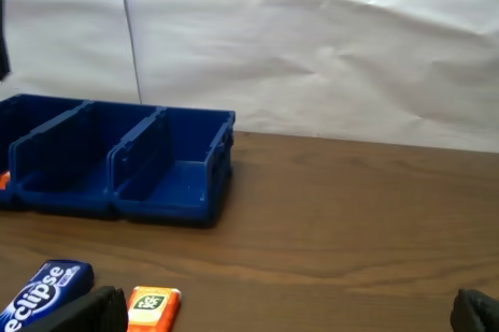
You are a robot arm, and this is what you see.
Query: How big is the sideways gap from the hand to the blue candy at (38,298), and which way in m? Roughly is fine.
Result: left 0.19 m
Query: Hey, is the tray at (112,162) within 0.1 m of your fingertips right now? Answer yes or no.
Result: no
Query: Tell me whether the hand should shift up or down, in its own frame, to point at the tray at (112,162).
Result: down
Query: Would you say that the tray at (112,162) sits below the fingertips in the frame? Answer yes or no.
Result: no
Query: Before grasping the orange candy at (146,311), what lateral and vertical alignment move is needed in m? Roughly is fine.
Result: left 0.11 m; down 0.13 m
